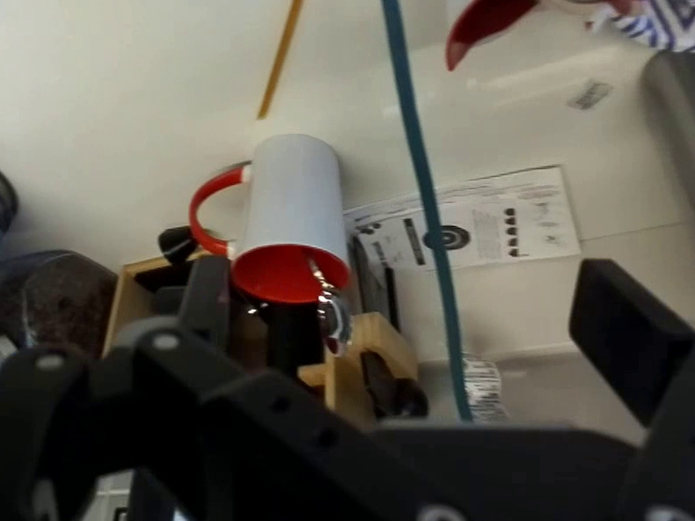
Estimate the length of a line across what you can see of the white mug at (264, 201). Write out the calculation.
Real size: about 12.9 cm
Edge pixels: (259, 145), (275, 302)
Size in pixels = sqrt((275 - 259)^2 + (302 - 145)^2) = 158 px
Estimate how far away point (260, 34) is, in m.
0.444
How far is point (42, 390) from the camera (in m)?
0.100
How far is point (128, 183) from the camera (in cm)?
59.6
